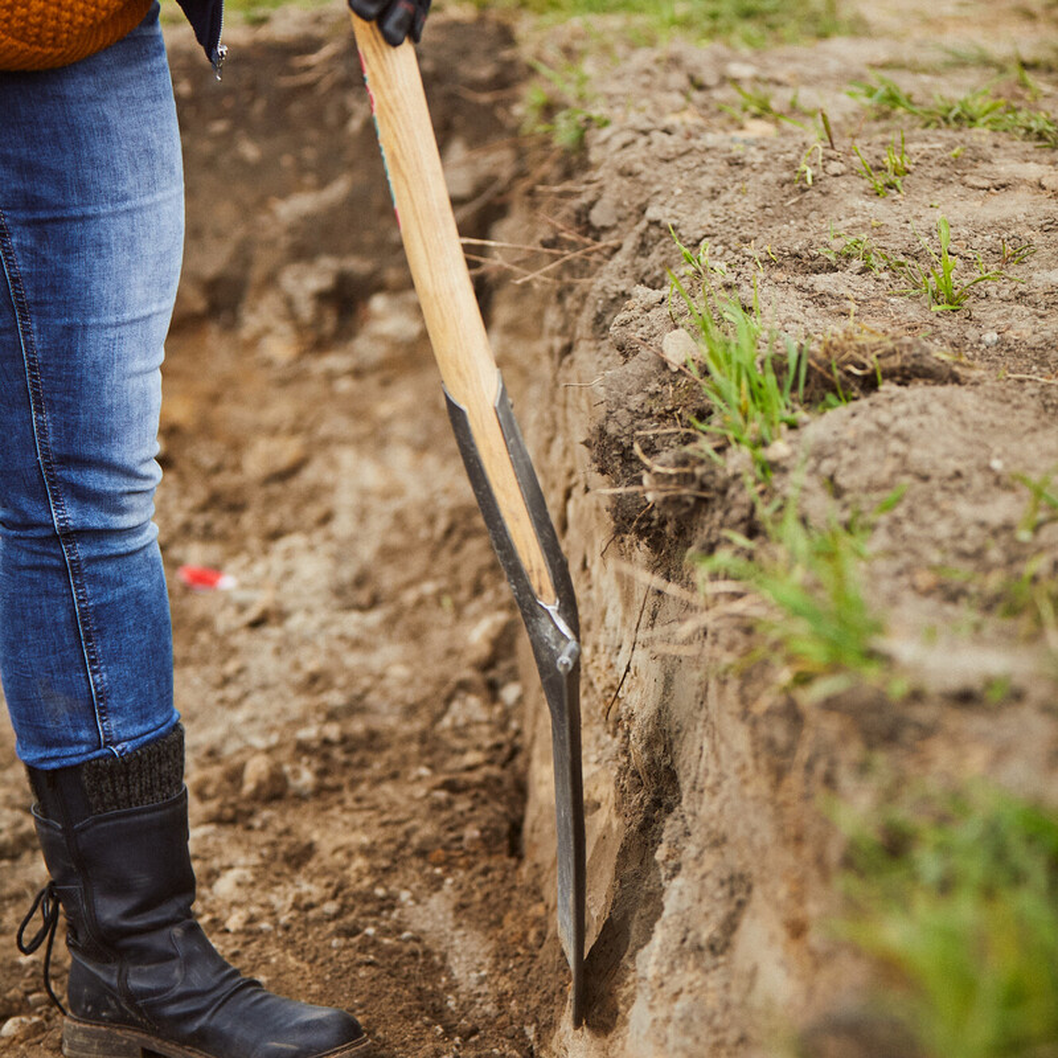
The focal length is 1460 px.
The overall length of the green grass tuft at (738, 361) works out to 0.2 m.
